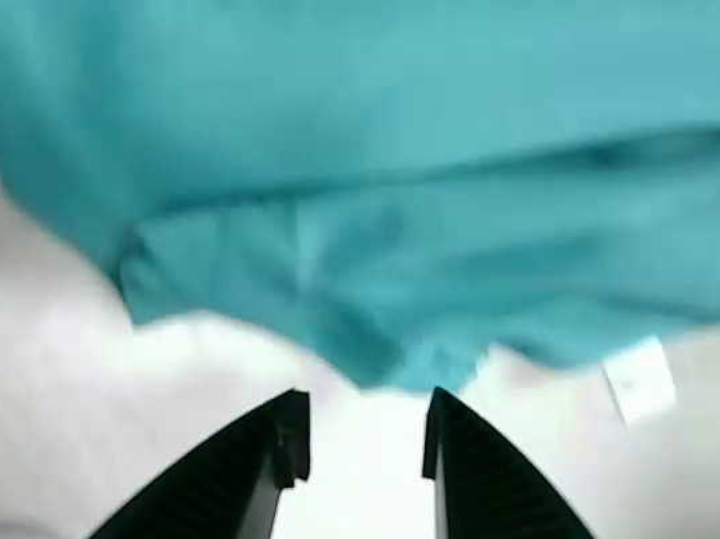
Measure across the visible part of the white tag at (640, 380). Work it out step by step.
Real size ≈ 1.6 cm
Endpoints: (611, 392), (670, 370)
Size in the image = sqrt((670 - 611)^2 + (392 - 370)^2) = 63 px
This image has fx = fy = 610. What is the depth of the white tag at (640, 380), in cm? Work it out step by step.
Distance = focal length * real size / size in the image = 610 * 1.6 / 63 = 15.5 cm
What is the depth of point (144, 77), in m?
0.114
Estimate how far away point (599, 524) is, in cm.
20.6
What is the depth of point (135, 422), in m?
0.166
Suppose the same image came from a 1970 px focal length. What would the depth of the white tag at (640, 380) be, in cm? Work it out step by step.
Distance = focal length * real size / size in the image = 1970 * 1.6 / 63 = 50.0 cm
